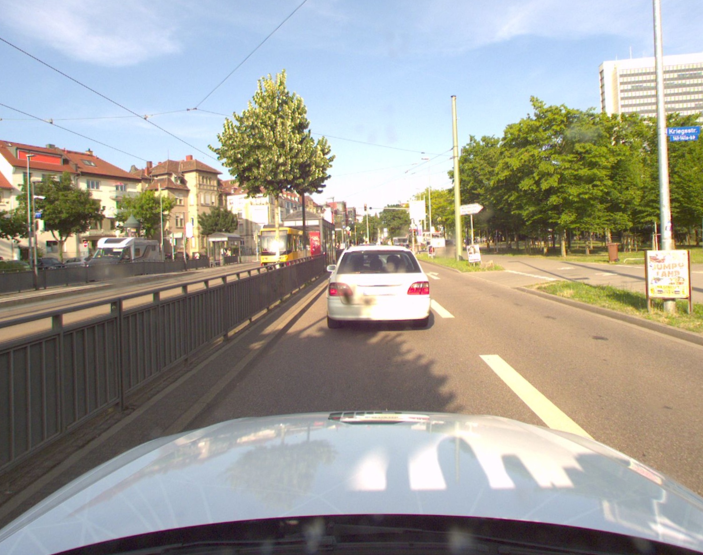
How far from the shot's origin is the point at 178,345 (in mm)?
5173

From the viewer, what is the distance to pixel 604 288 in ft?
37.6

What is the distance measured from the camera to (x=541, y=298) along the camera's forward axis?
11547mm

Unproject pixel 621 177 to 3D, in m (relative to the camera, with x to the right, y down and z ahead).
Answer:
(16.02, -5.87, 26.04)

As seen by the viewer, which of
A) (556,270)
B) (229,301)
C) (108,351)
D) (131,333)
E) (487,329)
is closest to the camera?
(108,351)

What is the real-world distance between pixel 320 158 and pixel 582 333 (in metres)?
8.49

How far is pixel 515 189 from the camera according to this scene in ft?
101

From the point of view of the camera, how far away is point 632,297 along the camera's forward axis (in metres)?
10.1

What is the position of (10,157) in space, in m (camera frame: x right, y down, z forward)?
(-42.74, -14.94, 56.16)

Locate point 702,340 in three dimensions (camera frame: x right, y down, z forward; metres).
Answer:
(4.85, 0.84, 6.25)

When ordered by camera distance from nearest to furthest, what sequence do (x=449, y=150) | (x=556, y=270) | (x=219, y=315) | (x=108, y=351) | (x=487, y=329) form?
(x=108, y=351), (x=219, y=315), (x=487, y=329), (x=556, y=270), (x=449, y=150)

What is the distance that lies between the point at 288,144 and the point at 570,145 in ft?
72.4

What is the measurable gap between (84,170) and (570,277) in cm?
6737

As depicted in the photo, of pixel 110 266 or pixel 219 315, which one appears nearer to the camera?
pixel 219 315

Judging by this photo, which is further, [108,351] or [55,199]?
[55,199]

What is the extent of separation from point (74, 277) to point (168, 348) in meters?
20.2

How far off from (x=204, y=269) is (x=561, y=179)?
1026 inches

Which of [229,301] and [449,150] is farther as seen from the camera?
[449,150]

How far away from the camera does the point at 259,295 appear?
347 inches

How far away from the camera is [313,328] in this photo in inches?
322

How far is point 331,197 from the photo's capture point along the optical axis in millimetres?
30842

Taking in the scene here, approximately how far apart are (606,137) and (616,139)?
8.46ft

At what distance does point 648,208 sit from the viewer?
27521 millimetres
